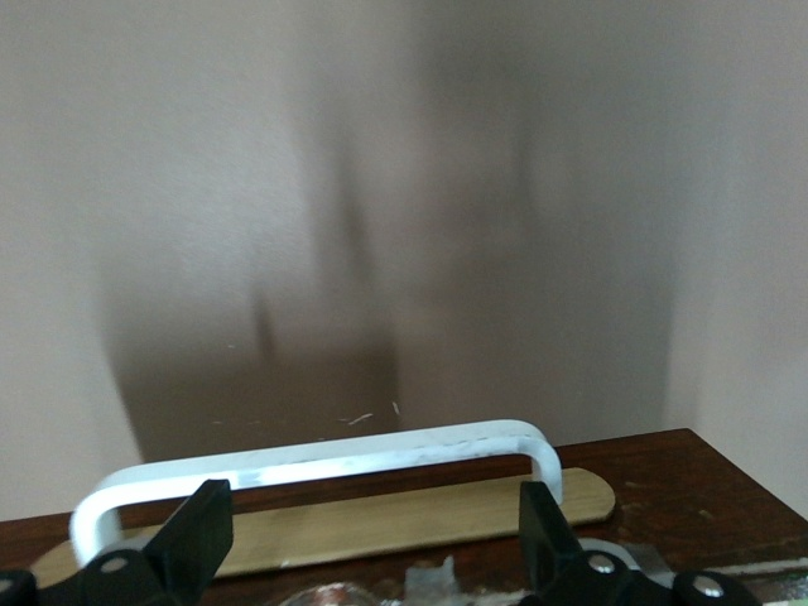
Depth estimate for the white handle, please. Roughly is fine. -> 172 mm.
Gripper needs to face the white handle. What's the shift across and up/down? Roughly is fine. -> Right 34 mm, then up 15 mm.
